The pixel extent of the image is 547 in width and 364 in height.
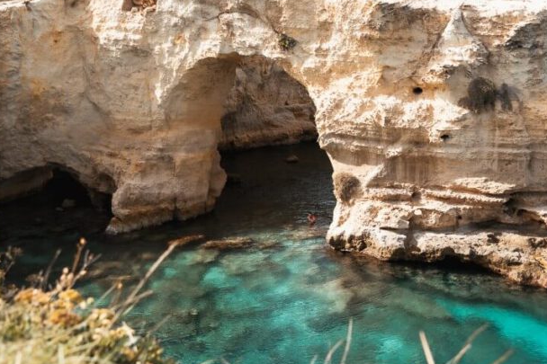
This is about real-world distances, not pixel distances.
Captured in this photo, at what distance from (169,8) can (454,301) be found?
11.2 m

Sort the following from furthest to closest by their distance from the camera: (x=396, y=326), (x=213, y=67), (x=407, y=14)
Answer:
(x=213, y=67) → (x=407, y=14) → (x=396, y=326)

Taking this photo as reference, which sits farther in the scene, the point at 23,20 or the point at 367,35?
the point at 23,20

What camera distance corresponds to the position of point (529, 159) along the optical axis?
53.2 feet

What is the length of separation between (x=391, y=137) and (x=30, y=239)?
1011cm

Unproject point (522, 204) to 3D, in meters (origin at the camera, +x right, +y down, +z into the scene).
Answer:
(6.27, 0.58, 16.54)

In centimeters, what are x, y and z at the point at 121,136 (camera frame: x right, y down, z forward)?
(-449, -138, 2051)

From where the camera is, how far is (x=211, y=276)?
1640 cm

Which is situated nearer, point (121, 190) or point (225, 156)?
point (121, 190)

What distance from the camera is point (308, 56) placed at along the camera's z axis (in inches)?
707

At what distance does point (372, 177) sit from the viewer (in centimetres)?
1726

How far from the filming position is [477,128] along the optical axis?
16078 mm

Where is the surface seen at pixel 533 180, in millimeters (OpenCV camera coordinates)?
(6521, -35, 16377)

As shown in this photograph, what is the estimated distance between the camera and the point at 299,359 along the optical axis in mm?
12442

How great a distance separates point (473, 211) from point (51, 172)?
14518mm

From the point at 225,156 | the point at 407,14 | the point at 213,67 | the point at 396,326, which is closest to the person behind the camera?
the point at 396,326

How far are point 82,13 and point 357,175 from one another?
31.5 feet

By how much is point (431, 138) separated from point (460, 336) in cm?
526

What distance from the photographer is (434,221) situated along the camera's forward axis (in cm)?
1660

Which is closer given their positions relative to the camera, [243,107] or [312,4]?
[312,4]

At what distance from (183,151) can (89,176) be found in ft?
10.7

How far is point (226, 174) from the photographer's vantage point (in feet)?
78.2

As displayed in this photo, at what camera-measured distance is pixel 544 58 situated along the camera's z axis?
1568cm
